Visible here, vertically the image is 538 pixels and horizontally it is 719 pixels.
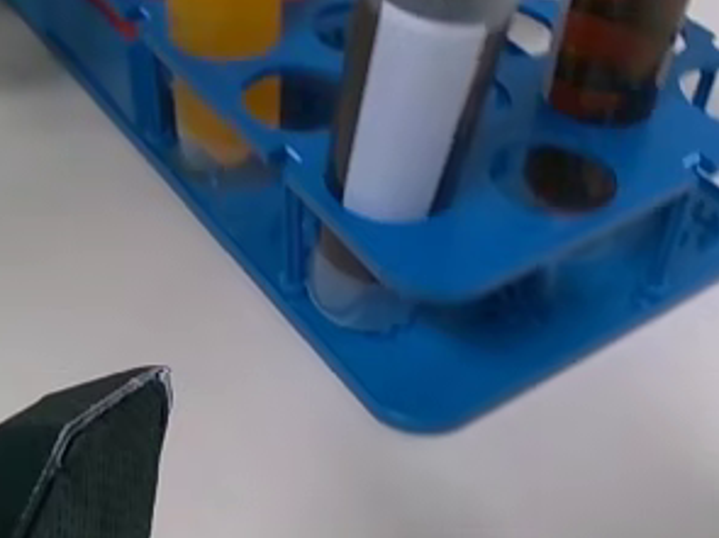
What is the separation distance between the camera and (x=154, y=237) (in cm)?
26.0

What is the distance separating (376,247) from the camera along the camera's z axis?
7.54 inches

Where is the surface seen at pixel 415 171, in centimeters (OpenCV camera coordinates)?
(1.1, -1.9, 18.9)

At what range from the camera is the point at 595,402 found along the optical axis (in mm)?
225

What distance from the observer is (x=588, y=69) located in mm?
219

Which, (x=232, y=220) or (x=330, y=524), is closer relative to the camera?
(x=330, y=524)

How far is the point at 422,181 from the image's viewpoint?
0.626 ft

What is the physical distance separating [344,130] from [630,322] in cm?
9.2

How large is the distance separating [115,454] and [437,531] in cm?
12.5

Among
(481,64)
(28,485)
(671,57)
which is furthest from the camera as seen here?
(671,57)

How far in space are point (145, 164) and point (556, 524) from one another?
15.7 cm

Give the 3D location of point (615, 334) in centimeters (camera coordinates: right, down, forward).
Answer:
(6.3, 1.6, 23.5)

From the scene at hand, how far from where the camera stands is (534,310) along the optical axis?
236 mm

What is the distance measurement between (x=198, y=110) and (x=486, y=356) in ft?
0.32

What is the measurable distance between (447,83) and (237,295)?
95 mm

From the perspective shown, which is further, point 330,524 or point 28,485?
point 330,524

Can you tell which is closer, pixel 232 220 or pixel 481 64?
pixel 481 64

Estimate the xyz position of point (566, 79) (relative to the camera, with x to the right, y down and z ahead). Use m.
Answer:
(0.047, -0.043, 0.223)

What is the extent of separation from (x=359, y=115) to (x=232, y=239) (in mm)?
76

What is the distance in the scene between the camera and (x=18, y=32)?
0.33 meters

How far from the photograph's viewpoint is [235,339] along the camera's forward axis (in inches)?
9.26

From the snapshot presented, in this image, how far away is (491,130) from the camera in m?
0.22

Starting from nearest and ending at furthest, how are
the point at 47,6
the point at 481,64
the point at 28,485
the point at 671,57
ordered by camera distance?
the point at 28,485 < the point at 481,64 < the point at 671,57 < the point at 47,6
